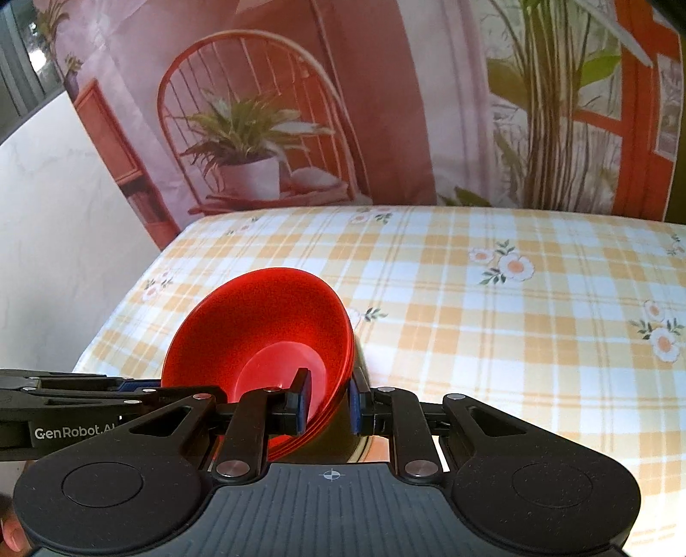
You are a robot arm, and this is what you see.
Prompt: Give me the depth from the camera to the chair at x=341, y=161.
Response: 48.8 cm

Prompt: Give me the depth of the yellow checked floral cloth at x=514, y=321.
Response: 24.1 cm

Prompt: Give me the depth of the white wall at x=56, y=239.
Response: 75.4 cm

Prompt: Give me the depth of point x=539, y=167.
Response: 34.6 cm

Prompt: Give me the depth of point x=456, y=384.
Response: 22.3 cm

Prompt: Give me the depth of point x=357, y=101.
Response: 39.1 cm

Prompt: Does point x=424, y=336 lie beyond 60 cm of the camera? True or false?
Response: False

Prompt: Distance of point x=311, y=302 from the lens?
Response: 17.8 cm

